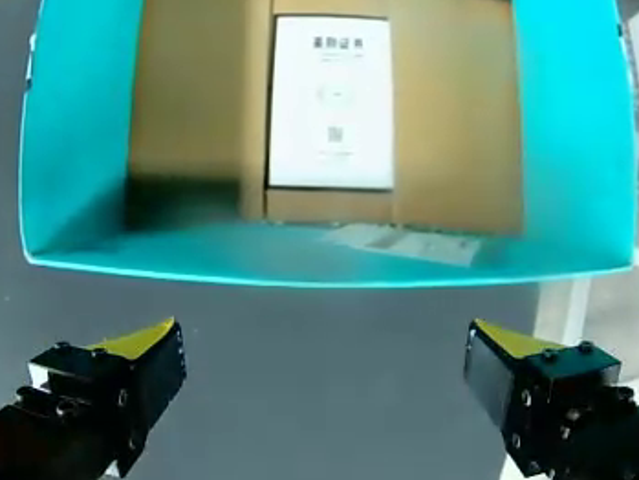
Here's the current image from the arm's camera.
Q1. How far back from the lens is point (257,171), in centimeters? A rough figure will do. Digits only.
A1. 34

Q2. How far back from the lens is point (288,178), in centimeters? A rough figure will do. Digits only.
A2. 34

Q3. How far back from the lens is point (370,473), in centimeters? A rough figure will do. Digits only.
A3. 39

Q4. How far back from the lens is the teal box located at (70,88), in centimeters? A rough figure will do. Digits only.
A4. 23

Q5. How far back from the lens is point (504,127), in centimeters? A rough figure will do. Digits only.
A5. 33

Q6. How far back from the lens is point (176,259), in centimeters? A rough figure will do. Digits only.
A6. 21

